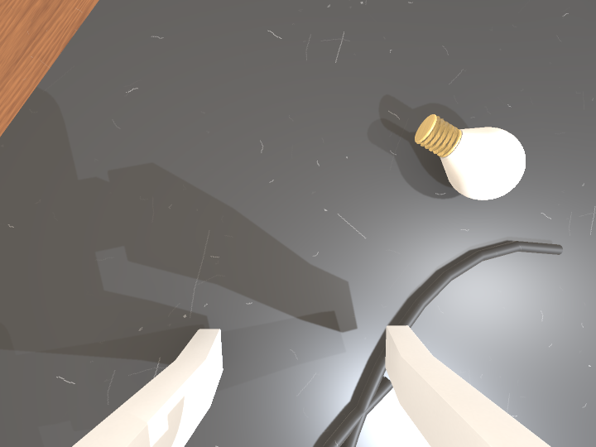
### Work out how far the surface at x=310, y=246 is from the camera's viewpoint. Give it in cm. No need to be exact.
16 cm or so.

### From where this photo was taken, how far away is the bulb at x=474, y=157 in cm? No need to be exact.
16 cm or so.

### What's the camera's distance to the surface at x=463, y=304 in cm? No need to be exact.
That's 18 cm.

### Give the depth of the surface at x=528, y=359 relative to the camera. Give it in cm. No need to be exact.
The camera is 19 cm from the surface at x=528, y=359.

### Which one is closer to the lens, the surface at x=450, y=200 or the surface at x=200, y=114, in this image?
The surface at x=200, y=114 is closest.

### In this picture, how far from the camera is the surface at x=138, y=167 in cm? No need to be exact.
Estimated at 15 cm.

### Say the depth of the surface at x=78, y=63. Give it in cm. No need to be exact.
Maybe 15 cm.

